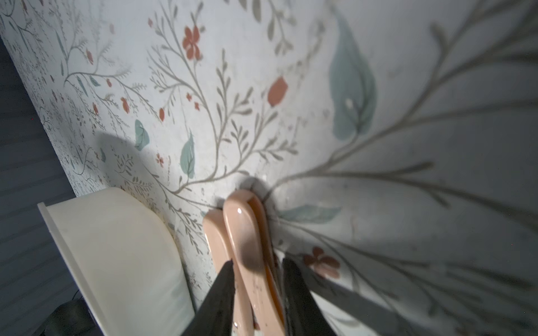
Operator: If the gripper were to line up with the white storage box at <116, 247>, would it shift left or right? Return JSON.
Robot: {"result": "left"}
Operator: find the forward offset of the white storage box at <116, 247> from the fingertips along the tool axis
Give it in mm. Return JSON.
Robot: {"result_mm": 38}
